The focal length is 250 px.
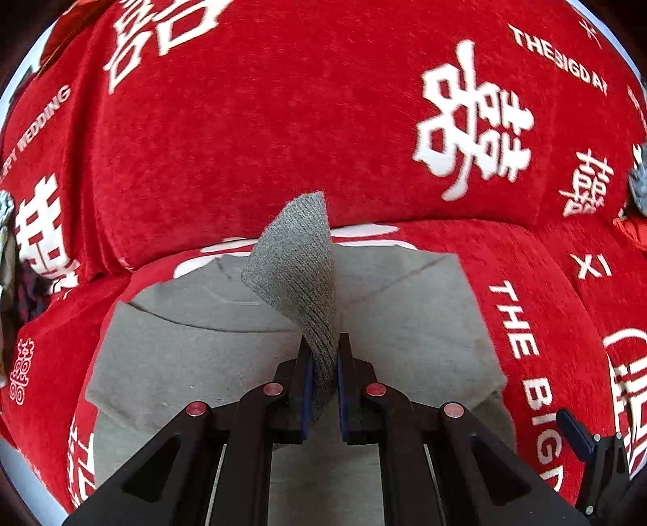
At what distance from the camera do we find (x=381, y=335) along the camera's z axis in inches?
8.19

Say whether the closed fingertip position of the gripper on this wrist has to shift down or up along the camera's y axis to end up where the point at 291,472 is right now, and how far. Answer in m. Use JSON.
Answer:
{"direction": "down", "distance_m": 0.107}

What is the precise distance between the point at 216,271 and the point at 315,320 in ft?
0.78

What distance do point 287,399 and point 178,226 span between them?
0.31 metres

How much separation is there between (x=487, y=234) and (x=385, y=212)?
15.8 centimetres

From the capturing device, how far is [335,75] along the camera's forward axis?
19.1 centimetres

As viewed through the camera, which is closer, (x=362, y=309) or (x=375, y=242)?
(x=362, y=309)

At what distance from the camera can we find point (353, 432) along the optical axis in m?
0.06

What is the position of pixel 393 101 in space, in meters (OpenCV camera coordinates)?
(0.069, -0.180, 0.205)

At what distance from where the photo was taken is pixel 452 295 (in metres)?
0.22

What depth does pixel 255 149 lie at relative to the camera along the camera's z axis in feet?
0.76

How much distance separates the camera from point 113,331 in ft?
0.79

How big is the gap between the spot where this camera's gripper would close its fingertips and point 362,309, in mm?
105

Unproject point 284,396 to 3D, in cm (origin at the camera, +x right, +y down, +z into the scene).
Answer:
(-1.3, 3.9, 7.3)

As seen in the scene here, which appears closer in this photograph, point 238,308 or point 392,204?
point 238,308

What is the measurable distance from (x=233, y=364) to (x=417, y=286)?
19.0 cm

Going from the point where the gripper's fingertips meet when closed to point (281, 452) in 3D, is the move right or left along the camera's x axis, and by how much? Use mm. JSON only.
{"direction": "left", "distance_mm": 33}

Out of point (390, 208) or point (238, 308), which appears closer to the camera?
point (238, 308)

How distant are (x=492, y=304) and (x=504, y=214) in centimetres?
18.1

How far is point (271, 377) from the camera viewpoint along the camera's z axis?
195mm

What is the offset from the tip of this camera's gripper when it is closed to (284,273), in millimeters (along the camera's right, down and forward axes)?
(-18, -36, -22)

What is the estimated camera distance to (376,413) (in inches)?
2.77

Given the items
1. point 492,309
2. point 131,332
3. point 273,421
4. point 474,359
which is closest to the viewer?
point 273,421

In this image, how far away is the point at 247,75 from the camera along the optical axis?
0.19 m

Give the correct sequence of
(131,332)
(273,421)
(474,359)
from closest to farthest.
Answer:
(273,421) → (474,359) → (131,332)

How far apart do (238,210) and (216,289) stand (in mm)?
99

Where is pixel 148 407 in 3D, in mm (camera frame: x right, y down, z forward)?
(-173, 128, 173)
